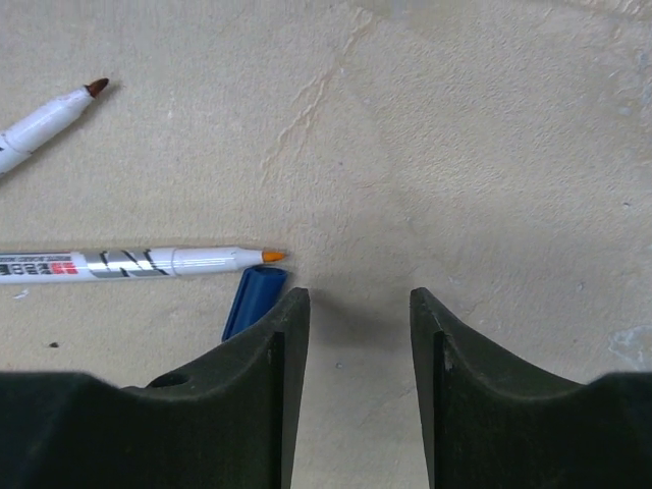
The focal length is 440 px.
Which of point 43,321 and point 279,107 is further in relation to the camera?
point 43,321

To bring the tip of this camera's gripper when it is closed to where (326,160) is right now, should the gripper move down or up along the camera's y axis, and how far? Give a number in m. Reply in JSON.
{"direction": "up", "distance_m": 0.045}

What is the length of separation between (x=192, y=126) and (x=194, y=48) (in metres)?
0.024

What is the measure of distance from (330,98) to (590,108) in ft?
0.276

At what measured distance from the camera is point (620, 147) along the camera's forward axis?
0.137 metres

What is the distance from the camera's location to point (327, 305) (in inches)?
6.24

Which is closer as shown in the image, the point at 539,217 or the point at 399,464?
the point at 539,217

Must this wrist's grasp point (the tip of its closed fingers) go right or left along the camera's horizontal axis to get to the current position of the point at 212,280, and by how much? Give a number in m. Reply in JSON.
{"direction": "left", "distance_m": 0.051}

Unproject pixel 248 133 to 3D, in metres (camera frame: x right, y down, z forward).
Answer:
(-0.025, -0.036, 0.145)

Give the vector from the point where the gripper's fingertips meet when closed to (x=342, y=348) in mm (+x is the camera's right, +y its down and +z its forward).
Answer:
(-5, 21, 13)

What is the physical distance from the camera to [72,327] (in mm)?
167

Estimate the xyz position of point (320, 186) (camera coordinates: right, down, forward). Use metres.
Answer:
(-0.002, -0.019, 0.148)

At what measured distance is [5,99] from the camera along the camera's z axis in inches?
5.83

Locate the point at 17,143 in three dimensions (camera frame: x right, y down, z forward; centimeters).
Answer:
(-9.4, -3.1, 14.3)

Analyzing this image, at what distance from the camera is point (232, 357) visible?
0.089 meters

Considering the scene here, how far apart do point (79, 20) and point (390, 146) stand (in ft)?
0.337

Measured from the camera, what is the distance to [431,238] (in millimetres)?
150

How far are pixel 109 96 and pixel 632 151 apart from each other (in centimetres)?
17.1

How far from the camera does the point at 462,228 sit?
0.148 meters

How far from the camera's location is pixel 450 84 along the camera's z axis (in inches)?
5.39

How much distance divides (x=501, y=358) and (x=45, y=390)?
7.6 centimetres

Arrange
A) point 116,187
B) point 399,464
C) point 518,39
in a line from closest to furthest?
point 518,39
point 116,187
point 399,464

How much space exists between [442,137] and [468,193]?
0.81 inches

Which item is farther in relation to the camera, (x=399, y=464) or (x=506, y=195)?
(x=399, y=464)

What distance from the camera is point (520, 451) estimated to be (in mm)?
52

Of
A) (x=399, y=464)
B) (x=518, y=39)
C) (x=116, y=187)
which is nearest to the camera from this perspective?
(x=518, y=39)

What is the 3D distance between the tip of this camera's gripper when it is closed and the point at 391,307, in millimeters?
15
